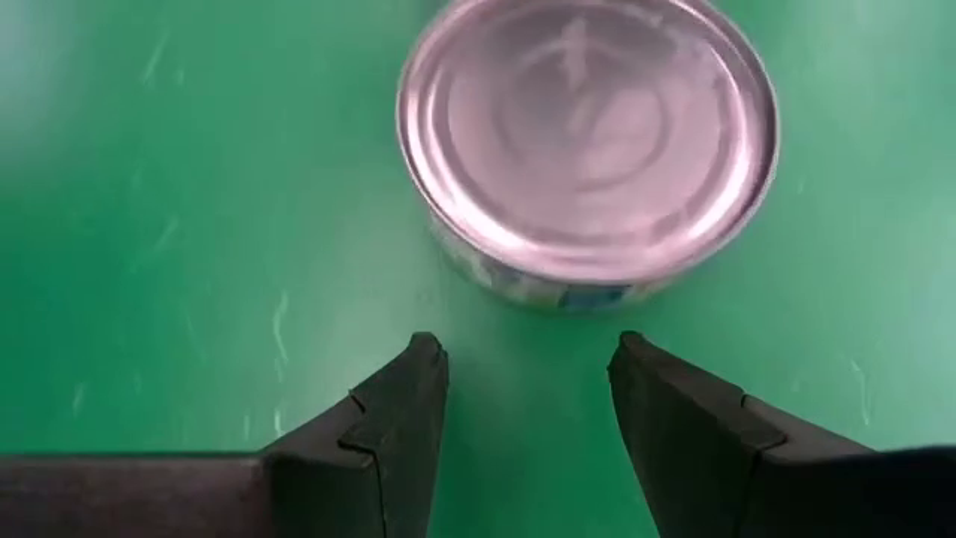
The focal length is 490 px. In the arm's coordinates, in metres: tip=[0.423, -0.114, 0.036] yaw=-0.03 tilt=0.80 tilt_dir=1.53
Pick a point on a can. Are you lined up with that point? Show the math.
Can: at (587, 142)
Going straight down, the gripper lands at: (522, 372)
Error right in the image ≈ 0.009 m
Error up in the image ≈ 0.031 m
Image right, in the arm's axes = (cos(yaw), sin(yaw)) = (cos(-0.03), sin(-0.03)) = (1.000, -0.030)
Image up, in the arm's axes = (-sin(yaw), cos(yaw)) = (0.030, 1.000)
Move = error right * image right + error up * image up = 0.009 * (1.000, -0.030) + 0.031 * (0.030, 1.000) = (0.010, 0.031) m
New position = tip + move = (0.423, -0.114) + (0.010, 0.031) = (0.433, -0.083) m
Length of the move = sqrt(0.010^2 + 0.031^2) = 0.033 m
Lined up (within 0.02 m)? 0.033 >= 0.02, so no
